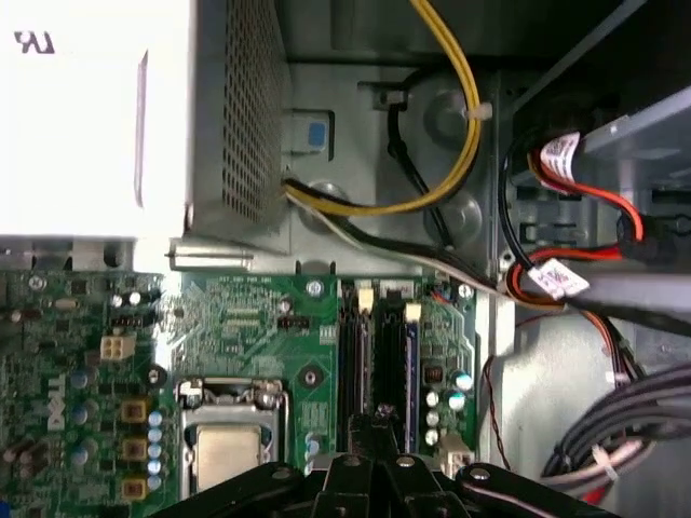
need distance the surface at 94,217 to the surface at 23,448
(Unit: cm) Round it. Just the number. 20
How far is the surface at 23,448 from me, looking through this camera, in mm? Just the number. 200
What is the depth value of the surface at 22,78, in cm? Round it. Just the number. 6
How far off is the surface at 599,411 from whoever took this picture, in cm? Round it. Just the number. 16
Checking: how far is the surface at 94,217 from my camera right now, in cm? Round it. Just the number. 6
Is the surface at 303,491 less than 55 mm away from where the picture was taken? No.
